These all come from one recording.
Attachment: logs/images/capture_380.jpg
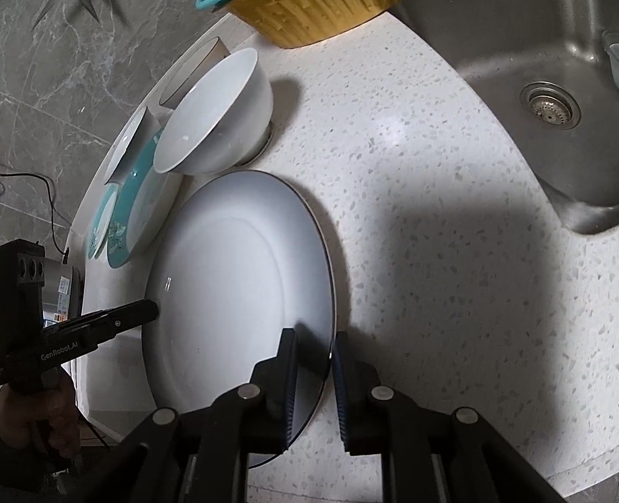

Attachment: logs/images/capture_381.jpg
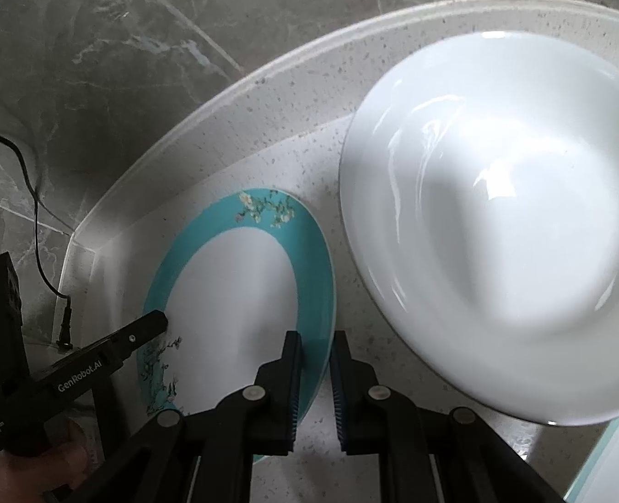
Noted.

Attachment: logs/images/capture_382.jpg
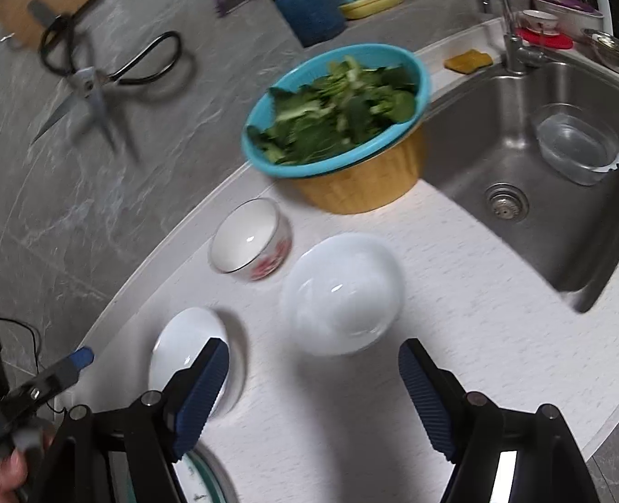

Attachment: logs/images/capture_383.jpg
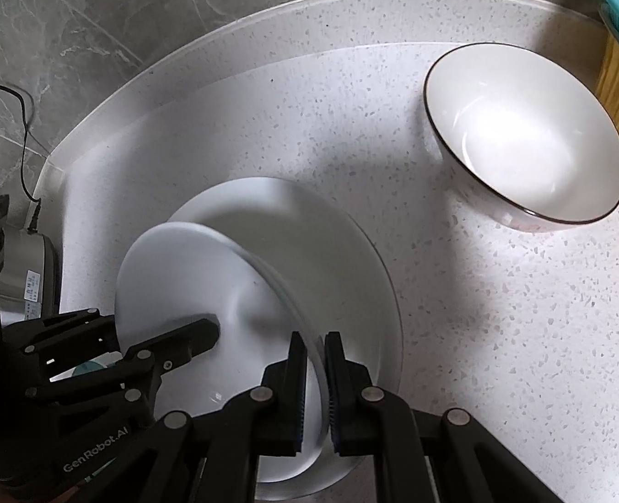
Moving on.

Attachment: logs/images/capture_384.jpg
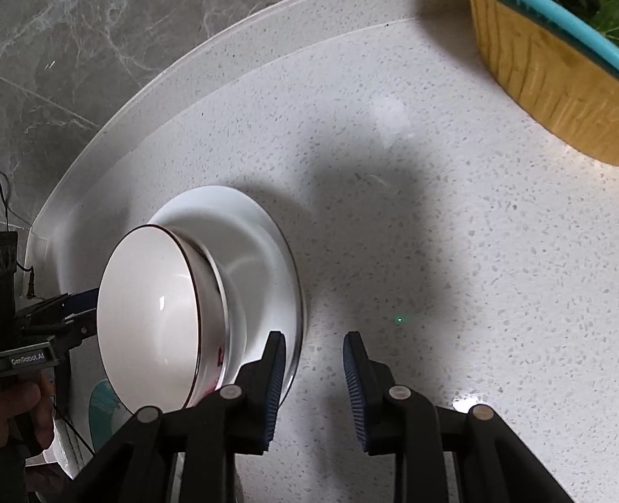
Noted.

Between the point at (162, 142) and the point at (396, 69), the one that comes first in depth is the point at (396, 69).
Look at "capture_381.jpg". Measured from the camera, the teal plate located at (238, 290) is 176mm away.
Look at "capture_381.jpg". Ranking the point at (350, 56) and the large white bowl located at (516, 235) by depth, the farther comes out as the point at (350, 56).
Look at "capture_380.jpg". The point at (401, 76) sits 166mm from the camera.
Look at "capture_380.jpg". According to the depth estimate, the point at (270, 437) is 61mm from the camera.
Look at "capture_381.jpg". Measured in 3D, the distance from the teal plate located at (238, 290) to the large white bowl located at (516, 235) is 166mm.
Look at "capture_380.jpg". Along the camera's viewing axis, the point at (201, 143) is 159mm out.
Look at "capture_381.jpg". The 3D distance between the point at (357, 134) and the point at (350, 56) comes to 88mm.
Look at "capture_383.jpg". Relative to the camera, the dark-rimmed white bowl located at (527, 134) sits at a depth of 154mm.
